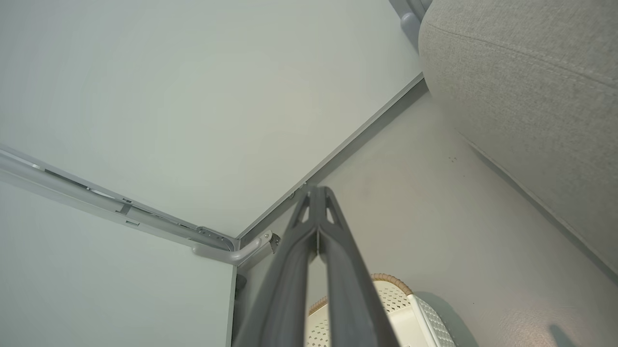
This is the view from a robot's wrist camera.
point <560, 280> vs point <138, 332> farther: Point <138, 332>.
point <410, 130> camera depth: 72.3 centimeters.
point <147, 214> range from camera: 87.4 centimeters.
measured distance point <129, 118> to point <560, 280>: 100.5 centimeters.
